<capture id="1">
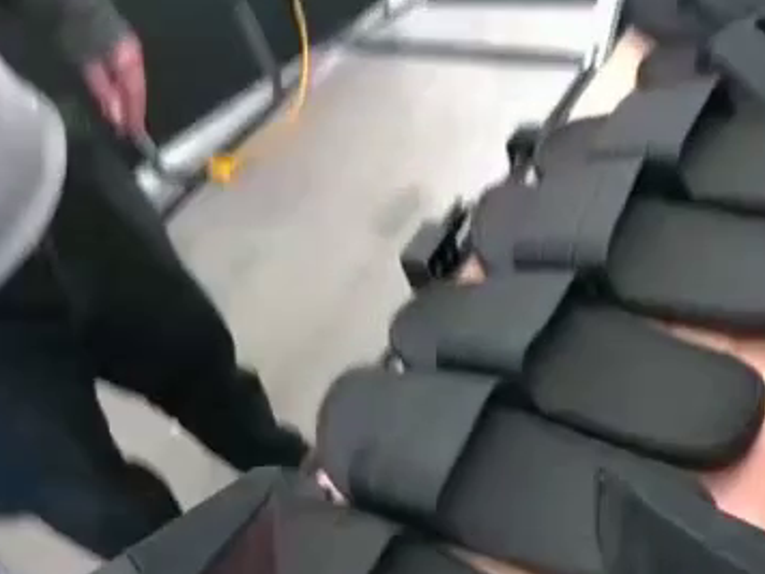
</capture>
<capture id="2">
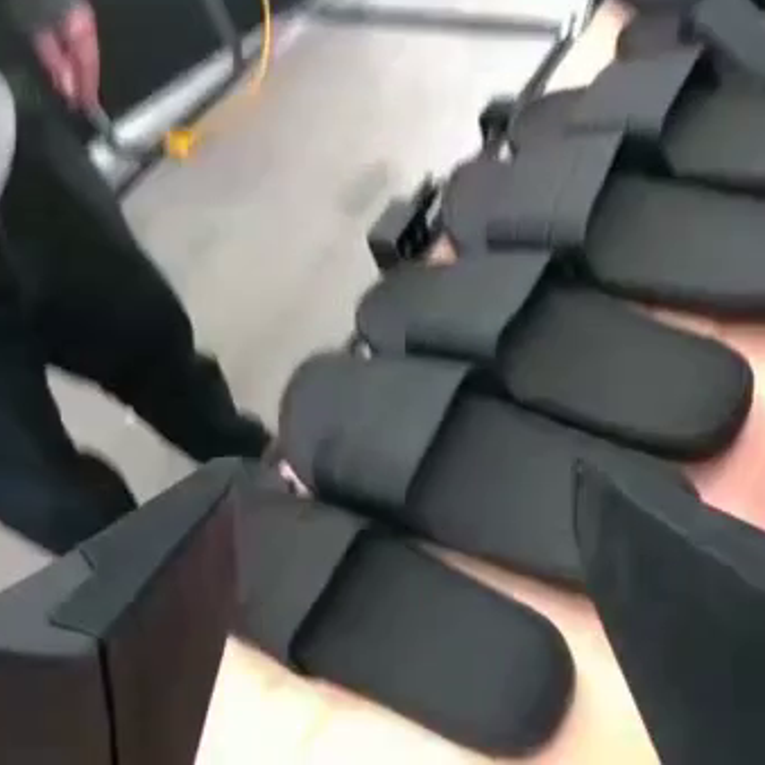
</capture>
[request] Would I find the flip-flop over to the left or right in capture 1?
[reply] Right
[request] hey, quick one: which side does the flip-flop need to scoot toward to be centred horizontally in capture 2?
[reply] Left
